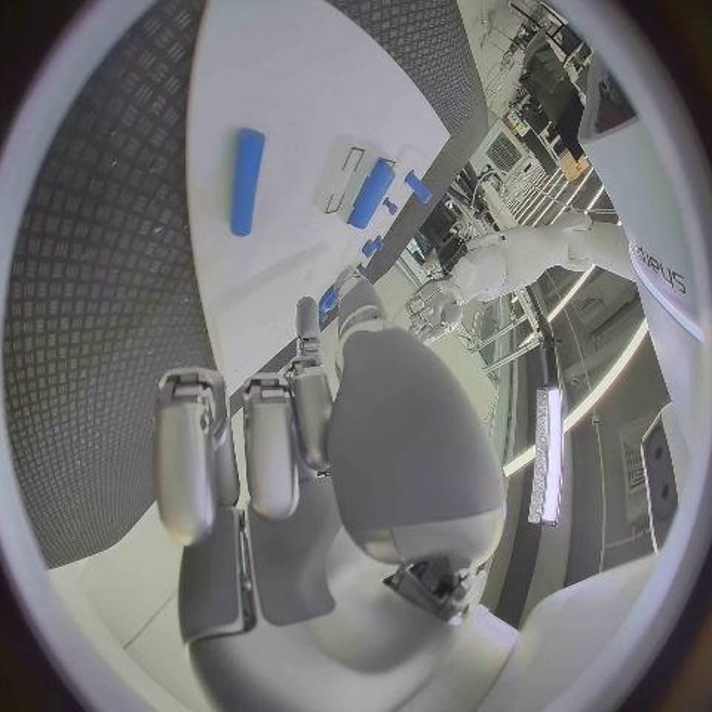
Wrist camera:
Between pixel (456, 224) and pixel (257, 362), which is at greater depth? pixel (456, 224)
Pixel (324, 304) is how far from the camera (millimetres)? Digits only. 373
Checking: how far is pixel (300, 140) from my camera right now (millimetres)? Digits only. 101
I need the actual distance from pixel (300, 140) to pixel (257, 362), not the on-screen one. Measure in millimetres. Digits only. 298
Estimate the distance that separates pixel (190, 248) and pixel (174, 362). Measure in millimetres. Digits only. 102
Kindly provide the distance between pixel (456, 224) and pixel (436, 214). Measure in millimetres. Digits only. 187
